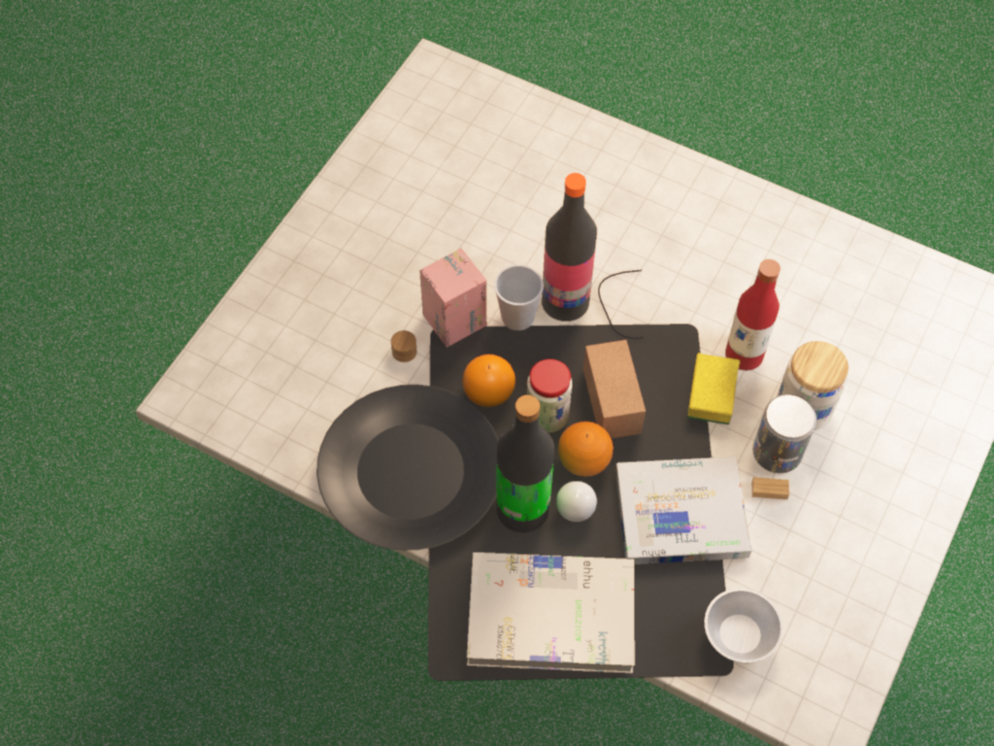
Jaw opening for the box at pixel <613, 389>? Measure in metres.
around 0.07 m
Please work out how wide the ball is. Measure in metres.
around 0.06 m
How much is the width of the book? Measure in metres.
around 0.16 m
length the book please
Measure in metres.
around 0.22 m
